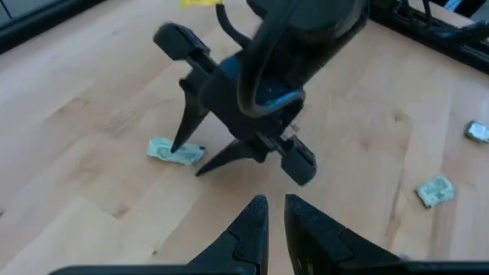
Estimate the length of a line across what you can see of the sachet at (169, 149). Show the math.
Actual size ~ 5.8 cm
Edge pixels: (148, 145), (201, 157)
Size in pixels = sqrt((201 - 148)**2 + (157 - 145)**2) = 54 px
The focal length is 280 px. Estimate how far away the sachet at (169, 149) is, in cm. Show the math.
Depth = focal length * actual size / size in pixels = 280 * 5.8 / 54 = 30.1 cm
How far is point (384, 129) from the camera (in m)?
0.373
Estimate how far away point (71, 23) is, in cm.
37.8
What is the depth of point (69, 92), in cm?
31.7
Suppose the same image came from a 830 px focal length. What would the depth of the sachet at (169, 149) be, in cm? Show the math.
Depth = focal length * actual size / size in pixels = 830 * 5.8 / 54 = 89.1 cm
